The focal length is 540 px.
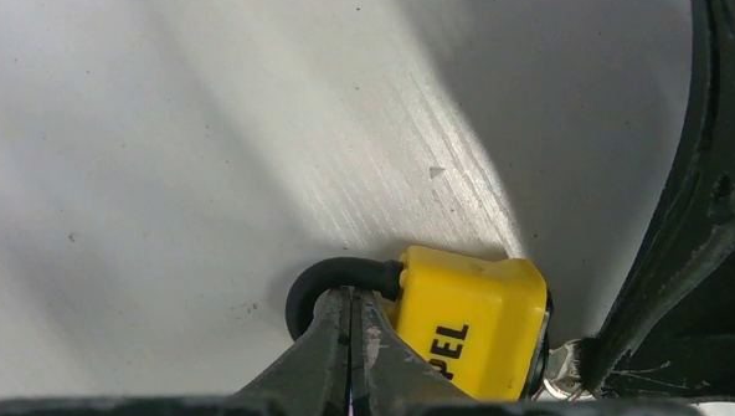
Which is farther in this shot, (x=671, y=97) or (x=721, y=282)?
(x=671, y=97)

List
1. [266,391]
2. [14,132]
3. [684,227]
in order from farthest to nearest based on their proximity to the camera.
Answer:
[14,132] > [684,227] > [266,391]

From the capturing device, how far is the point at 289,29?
14.3 cm

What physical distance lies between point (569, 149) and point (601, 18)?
0.036 metres

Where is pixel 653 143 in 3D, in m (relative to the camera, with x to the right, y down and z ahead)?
(0.081, -0.018, 0.153)

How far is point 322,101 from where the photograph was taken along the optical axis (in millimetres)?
146

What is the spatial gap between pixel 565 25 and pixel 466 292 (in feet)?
0.256

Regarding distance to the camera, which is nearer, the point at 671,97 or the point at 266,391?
the point at 266,391

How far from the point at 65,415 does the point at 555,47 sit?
146mm

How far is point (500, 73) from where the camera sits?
0.484ft

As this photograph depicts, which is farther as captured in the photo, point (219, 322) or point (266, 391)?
point (219, 322)

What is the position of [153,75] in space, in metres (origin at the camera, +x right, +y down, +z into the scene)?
(-0.057, -0.035, 0.142)

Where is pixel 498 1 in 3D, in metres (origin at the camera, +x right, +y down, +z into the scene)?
(0.035, -0.055, 0.145)

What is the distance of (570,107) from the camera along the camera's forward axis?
0.492 ft

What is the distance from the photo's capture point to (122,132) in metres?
0.144

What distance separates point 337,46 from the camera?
14.4 cm

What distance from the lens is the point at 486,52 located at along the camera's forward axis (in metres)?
0.147

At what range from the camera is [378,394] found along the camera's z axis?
0.256ft

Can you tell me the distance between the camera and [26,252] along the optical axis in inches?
5.77

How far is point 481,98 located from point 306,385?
0.317ft

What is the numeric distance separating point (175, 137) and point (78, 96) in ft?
0.089

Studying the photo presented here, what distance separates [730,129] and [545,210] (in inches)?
2.67

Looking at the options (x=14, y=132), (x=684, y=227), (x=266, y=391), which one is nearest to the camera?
(x=266, y=391)
